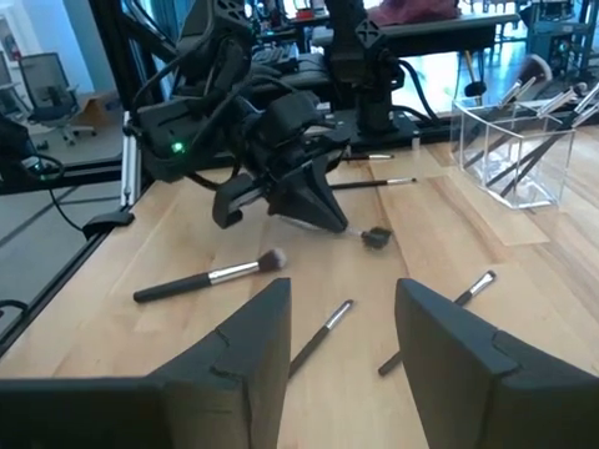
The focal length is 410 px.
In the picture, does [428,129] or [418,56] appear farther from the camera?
[418,56]

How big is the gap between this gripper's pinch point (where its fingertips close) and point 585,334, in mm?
241

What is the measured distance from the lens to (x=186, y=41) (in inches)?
16.19

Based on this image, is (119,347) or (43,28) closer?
(119,347)

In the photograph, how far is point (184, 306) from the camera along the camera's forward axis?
350 millimetres

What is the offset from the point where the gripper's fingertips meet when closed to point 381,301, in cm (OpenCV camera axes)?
(5.2, 4.2, 21.3)

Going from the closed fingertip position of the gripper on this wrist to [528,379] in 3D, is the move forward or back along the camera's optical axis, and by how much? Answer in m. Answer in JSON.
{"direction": "back", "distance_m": 0.051}

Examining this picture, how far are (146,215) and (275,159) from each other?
22.9cm

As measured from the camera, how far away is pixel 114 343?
320mm

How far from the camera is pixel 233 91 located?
397 millimetres

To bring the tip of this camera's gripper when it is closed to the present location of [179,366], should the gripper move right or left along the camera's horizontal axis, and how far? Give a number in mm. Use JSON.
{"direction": "left", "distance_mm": 31}

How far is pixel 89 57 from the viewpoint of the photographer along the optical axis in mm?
4589

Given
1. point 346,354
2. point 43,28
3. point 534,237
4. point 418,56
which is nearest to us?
point 346,354

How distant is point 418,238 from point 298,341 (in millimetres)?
169

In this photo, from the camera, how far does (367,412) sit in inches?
9.28

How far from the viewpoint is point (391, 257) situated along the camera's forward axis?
372mm

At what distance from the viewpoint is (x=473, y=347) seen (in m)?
0.068

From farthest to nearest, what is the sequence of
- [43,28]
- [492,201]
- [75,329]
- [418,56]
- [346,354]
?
[43,28]
[418,56]
[492,201]
[75,329]
[346,354]

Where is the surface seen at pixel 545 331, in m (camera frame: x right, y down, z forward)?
(0.168, 0.073, 0.270)

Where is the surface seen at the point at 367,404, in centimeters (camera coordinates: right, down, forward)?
(4.1, 10.8, 24.0)

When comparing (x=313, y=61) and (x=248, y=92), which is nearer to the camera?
(x=248, y=92)

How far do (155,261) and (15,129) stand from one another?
0.428 meters

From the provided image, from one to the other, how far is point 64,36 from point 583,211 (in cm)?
530.5

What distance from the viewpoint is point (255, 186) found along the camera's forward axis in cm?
39.4

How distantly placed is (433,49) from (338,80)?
0.456 meters

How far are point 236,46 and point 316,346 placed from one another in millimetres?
289

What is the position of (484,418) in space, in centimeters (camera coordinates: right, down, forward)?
(2.9, 3.1, 6.3)
